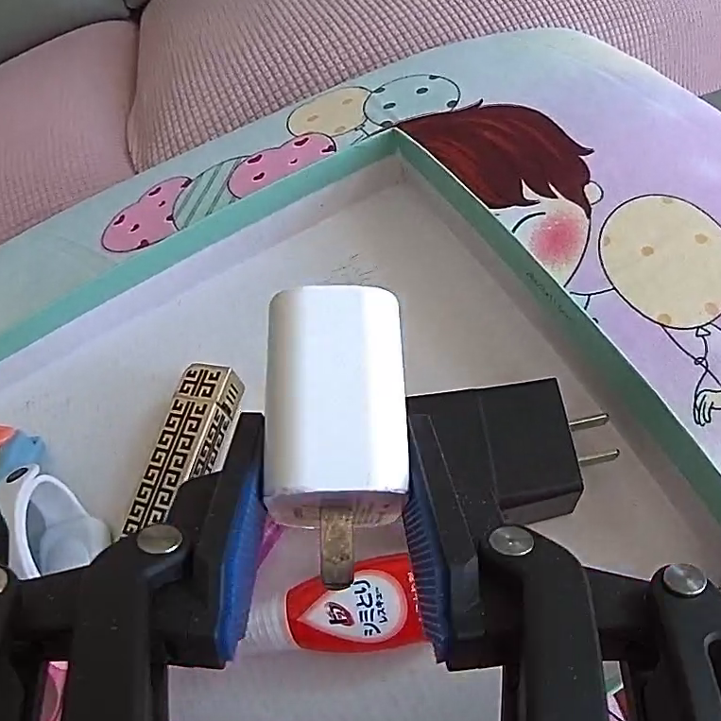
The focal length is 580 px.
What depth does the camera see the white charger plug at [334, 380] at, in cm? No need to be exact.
Its depth is about 11cm.
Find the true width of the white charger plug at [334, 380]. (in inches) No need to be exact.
That'd be about 1in.
